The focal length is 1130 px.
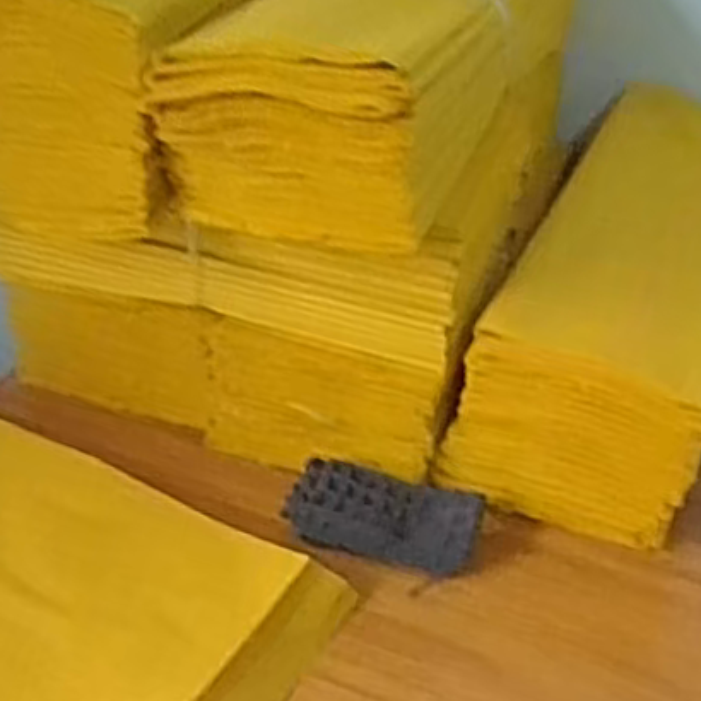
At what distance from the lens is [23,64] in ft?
1.907

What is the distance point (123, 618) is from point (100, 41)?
0.284m

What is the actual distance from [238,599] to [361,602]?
0.069 m

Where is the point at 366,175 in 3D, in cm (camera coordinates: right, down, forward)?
(0.8, -8.5, 55.9)

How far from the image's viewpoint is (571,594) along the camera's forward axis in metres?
0.621

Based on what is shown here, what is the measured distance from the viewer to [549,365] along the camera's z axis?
0.591 meters

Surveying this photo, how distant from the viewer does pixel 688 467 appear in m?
0.599

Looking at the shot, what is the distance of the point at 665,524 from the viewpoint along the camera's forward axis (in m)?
0.621

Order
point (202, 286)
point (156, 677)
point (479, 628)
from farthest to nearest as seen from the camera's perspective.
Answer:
point (202, 286) > point (479, 628) > point (156, 677)

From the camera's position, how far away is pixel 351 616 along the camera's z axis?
1.964ft

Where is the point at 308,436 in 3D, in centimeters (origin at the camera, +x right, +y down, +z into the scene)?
(-2.5, 5.3, 68.6)

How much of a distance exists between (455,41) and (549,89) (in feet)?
0.752

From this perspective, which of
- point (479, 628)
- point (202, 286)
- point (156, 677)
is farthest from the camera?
point (202, 286)

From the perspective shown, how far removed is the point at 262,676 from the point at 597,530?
0.718 ft

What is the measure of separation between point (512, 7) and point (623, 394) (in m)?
0.242

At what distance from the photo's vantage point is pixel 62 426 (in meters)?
0.712

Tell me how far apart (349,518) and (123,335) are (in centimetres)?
18.8

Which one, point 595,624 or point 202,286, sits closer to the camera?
point 595,624

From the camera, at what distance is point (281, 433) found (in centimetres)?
69.3

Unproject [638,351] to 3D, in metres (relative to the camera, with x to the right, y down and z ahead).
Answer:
(0.153, 0.000, 0.598)

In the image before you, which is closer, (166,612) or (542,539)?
(166,612)

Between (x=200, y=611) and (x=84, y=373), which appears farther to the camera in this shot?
(x=84, y=373)

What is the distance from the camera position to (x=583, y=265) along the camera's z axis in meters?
0.648
